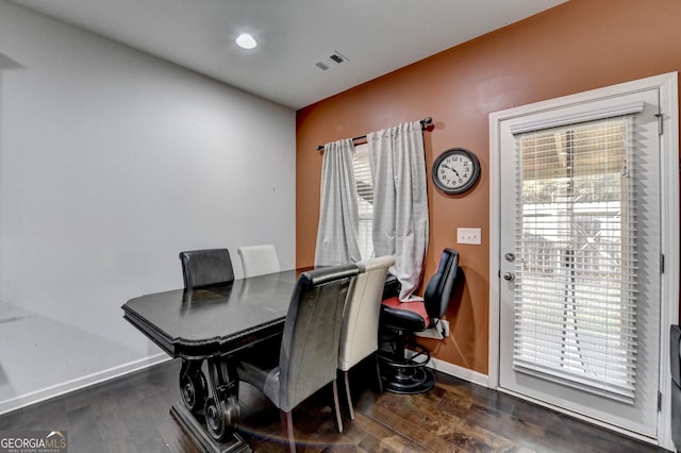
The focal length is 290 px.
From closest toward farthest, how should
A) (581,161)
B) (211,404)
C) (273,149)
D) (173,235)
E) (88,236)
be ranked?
(211,404) → (581,161) → (88,236) → (173,235) → (273,149)

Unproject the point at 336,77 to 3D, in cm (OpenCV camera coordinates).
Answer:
(-4, -155, 297)

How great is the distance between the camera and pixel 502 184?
220 cm

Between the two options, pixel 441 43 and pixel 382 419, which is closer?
pixel 382 419

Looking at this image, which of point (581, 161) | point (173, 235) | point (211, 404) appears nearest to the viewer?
point (211, 404)

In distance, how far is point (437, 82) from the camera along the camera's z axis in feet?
8.44

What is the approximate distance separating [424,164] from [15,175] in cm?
308

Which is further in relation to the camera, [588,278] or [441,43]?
[441,43]

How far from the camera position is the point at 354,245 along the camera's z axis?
3.17 metres

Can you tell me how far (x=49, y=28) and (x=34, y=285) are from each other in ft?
6.18

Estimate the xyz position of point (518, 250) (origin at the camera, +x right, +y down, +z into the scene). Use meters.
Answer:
(1.32, 0.18, 2.13)

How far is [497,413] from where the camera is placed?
1.93 metres

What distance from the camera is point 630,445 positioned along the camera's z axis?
1.66m

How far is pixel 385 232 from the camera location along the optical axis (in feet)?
9.25

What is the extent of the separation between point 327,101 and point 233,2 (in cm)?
162

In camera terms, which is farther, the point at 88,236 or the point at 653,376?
the point at 88,236

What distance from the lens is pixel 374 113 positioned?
3.03m

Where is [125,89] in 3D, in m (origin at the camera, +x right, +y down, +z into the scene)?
(-1.84, -1.17, 2.46)

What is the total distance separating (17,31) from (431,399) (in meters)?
3.92

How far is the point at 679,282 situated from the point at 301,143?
11.7 feet

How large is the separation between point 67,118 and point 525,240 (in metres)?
3.55

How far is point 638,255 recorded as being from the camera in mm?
1711

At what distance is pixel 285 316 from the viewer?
1587mm
